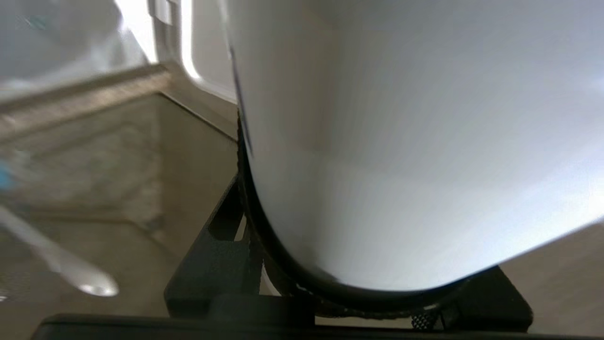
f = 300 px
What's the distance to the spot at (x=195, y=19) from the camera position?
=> Somewhere near 25 centimetres.
